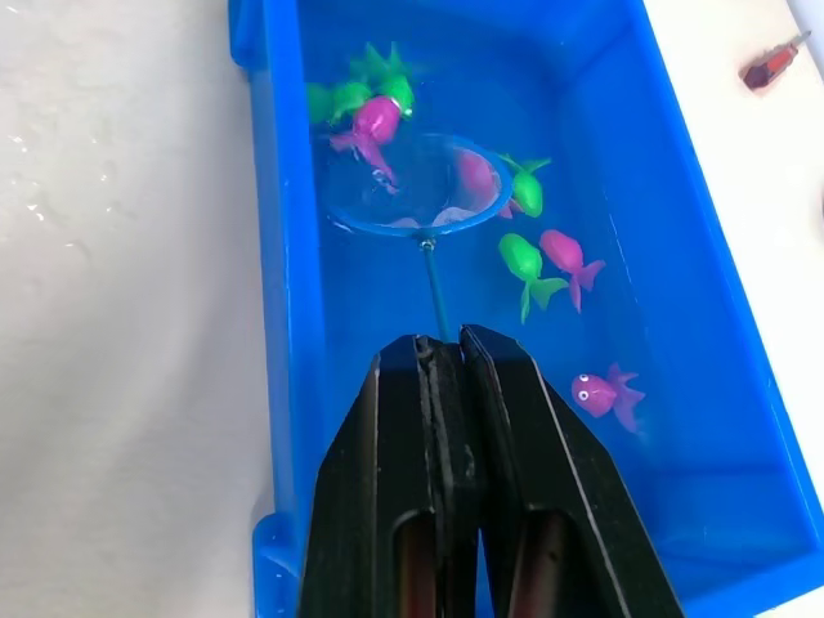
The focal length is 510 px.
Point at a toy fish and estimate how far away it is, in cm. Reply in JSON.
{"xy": [524, 263], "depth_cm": 20.1}
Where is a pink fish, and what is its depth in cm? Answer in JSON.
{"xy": [599, 395], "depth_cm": 21.2}
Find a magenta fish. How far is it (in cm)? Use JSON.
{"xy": [376, 121], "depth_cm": 23.2}
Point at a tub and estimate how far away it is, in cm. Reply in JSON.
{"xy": [561, 80], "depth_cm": 26.0}
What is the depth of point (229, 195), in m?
0.195
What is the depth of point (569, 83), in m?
0.258
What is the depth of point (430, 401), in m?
0.069
